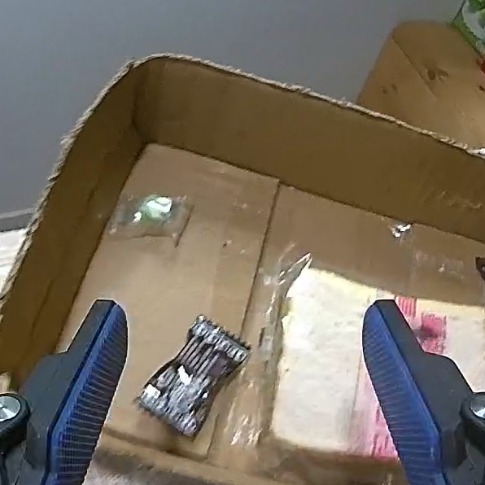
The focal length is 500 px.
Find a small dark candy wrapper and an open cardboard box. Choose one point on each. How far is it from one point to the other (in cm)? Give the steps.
Small dark candy wrapper: pixel (194, 371), depth ≈ 19.6 cm
Open cardboard box: pixel (124, 120), depth ≈ 24.2 cm
Gap across the image ≈ 11.6 cm
Depth gap = 24.2 - 19.6 = 4.6 cm
Straight-line distance = sqrt(gap across the image^2 + depth gap^2) = sqrt(11.6^2 + 4.6^2) = 12.5 cm
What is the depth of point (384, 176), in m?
0.260
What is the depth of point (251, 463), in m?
0.187
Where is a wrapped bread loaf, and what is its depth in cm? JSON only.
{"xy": [329, 364], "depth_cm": 19.0}
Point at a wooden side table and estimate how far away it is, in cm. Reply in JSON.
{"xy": [427, 78], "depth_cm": 78.1}
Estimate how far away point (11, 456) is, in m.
0.066
